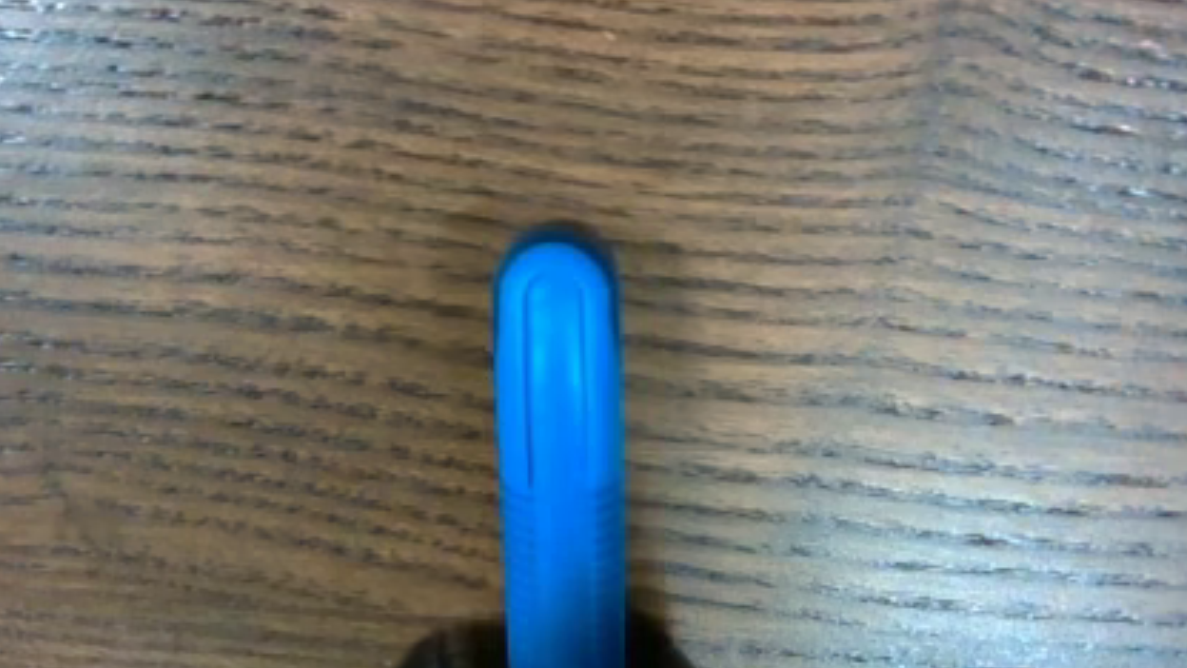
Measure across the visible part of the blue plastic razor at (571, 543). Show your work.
Real size ≈ 1.1 cm
Endpoints: (504, 545), (624, 542)
Size in pixels = √((624 − 504)² + (545 − 542)²) = 120 px
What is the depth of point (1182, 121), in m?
0.075
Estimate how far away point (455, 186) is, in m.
0.078
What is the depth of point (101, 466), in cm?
8.8
